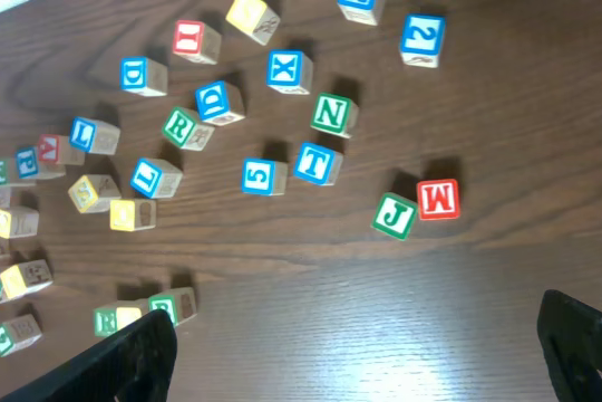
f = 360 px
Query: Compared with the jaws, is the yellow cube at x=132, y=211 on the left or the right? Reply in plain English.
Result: Left!
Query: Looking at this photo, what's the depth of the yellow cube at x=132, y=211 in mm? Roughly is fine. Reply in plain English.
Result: It's 358 millimetres away.
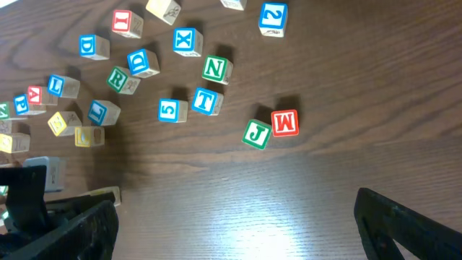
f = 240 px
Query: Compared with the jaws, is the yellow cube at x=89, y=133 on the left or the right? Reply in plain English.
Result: Left!
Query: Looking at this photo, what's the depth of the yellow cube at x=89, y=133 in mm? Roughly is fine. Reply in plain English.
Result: It's 360 millimetres away.
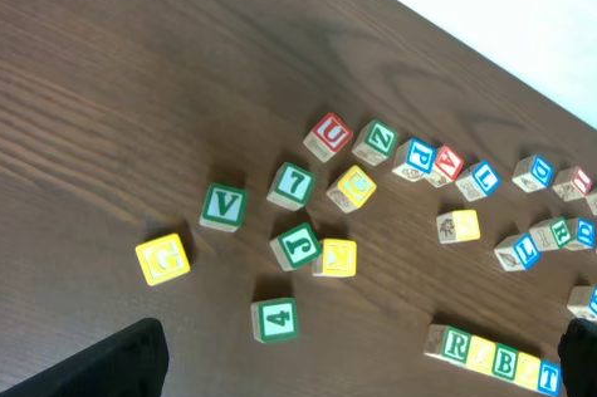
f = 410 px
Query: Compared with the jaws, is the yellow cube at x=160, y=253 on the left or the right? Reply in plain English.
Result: Left!
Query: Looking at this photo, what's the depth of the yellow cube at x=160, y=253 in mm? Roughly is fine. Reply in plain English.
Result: It's 297 millimetres away.
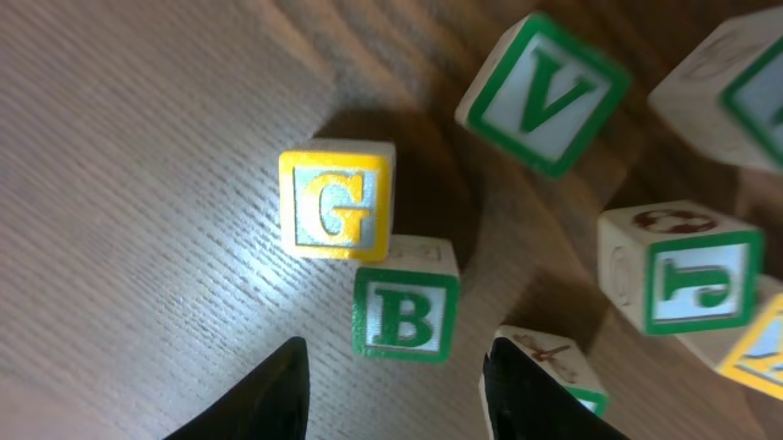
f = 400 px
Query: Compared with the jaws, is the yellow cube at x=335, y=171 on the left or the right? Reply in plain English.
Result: Left!
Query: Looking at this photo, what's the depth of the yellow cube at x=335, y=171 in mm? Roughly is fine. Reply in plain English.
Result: It's 106 millimetres away.
